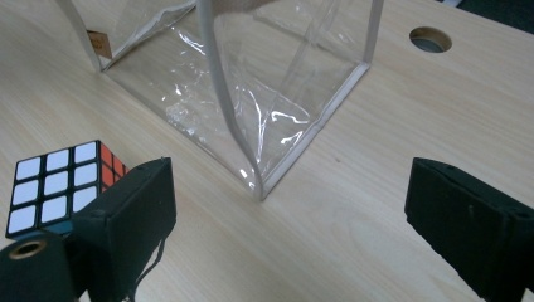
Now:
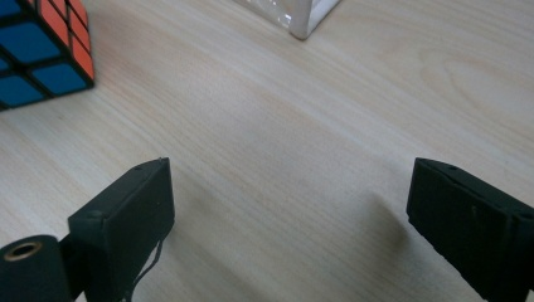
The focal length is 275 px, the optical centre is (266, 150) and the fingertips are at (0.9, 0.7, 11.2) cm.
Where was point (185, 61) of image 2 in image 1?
[189, 214]
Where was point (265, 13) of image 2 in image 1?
[242, 177]
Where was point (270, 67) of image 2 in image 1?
[239, 220]
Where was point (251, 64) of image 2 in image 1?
[228, 218]
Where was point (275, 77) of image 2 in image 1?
[242, 228]
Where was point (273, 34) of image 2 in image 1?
[244, 194]
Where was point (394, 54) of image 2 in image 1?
[318, 212]
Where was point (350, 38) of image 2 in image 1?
[292, 198]
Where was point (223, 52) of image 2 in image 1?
[212, 207]
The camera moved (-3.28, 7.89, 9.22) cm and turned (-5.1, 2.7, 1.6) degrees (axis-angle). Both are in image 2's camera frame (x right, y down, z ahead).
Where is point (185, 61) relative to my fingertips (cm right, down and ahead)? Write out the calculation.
Match in image 1: (189, 214)
Lens distortion: small
Without the rotation = (189, 214) rotated by (5.1, -2.7, -1.6) degrees = (178, 192)
Shift in y = 192 - 61 = 131 px
Pixels from centre = 192 - 150 = 42 px
Depth = (focal length × move down - pixels from centre × move ahead) / shift = (275 × 7.89 - 42 × 9.22) / 131 = (2169.75 - 387.24) / 131 = 1782.51 / 131 = 13.6 cm
Right of the camera = (x - centre x) × depth / focal length = (185 - 266) × 13.6 / 275 = -4.0 cm
Down from the camera = (y - centre y) × depth / focal length = (61 - 150) × 13.6 / 275 = -4.4 cm
From the fingertips = (right, down, depth) - fingertips = (-4.0, -4.4, 13.6) - (0.9, 0.7, 11.2) = (-4.9, -5.1, 2.4) cm
Between the fingers? no
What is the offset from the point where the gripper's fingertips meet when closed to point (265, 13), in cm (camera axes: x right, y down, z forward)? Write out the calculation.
Match in image 1: (242, 177)
Lens distortion: small
Without the rotation = (242, 177) rotated by (5.1, -2.7, -1.6) degrees = (229, 153)
Shift in y = 153 - 13 = 140 px
Pixels from centre = 153 - 150 = 3 px
Depth = (focal length × move down - pixels from centre × move ahead) / shift = (275 × 7.89 - 3 × 9.22) / 140 = (2169.75 - 27.66) / 140 = 2142.09 / 140 = 15.3 cm
Right of the camera = (x - centre x) × depth / focal length = (265 - 266) × 15.3 / 275 = -0.1 cm
Down from the camera = (y - centre y) × depth / focal length = (13 - 150) × 15.3 / 275 = -7.6 cm
From the fingertips = (right, down, depth) - fingertips = (-0.1, -7.6, 15.3) - (0.9, 0.7, 11.2) = (-1.0, -8.3, 4.1) cm
Between the fingers? no
